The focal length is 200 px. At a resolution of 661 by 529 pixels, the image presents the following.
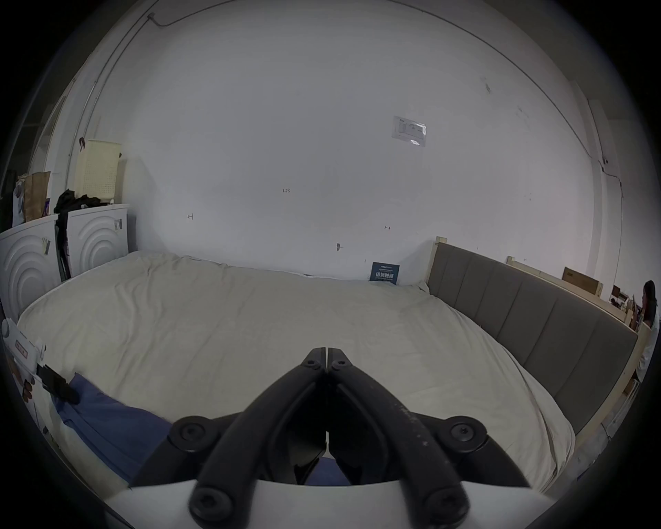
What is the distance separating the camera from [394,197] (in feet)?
3.51

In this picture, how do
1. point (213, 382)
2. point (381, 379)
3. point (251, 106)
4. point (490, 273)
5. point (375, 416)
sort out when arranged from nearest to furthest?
point (375, 416) < point (213, 382) < point (381, 379) < point (490, 273) < point (251, 106)

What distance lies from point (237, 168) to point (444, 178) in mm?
1281

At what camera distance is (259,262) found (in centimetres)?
113.1

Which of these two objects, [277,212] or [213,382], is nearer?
[213,382]

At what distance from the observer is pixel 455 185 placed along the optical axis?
41.34 inches

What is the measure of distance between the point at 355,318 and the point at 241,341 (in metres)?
0.40

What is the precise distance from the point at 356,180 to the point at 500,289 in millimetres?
896

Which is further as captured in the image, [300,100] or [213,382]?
[300,100]

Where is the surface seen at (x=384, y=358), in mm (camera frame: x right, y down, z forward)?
(148, 254, 484)

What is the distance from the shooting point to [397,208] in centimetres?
108.6

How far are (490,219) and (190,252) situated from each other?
2142 mm

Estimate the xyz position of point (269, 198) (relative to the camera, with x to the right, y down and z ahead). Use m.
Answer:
(-0.350, -0.379, 1.043)

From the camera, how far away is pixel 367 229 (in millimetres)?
1113

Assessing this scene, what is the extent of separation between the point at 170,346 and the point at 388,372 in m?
0.56

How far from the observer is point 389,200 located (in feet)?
3.52

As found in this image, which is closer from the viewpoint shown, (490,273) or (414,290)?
(490,273)

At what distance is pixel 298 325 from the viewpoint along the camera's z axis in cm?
59.4

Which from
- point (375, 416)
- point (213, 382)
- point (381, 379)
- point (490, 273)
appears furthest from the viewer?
point (490, 273)

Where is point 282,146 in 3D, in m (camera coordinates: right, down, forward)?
(-0.278, -0.682, 0.967)

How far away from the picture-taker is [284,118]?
91.9 cm

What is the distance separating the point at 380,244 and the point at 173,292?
108.2cm

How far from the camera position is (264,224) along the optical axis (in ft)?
3.54
